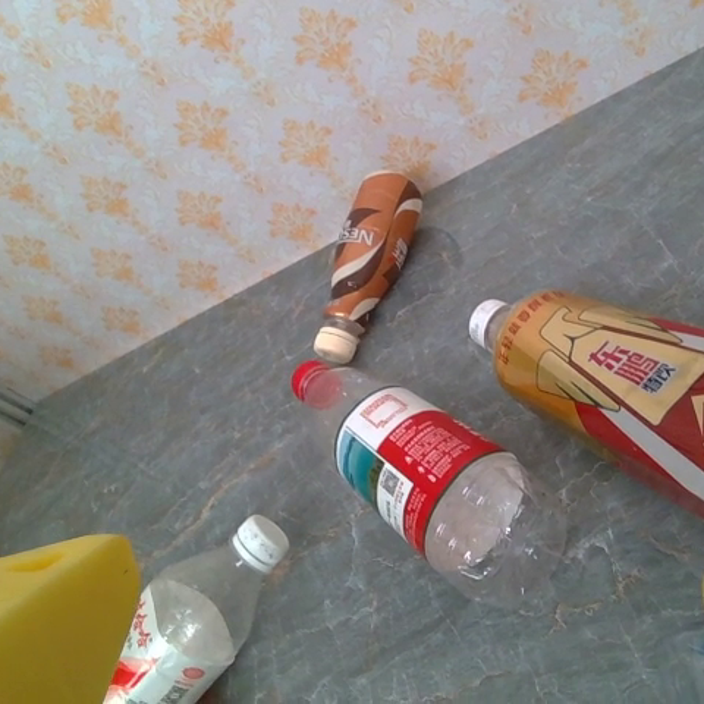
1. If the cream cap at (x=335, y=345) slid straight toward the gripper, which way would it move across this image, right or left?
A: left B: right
B
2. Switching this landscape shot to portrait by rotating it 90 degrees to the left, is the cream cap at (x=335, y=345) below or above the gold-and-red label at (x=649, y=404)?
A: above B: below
B
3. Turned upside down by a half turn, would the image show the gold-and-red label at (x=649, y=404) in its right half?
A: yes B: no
B
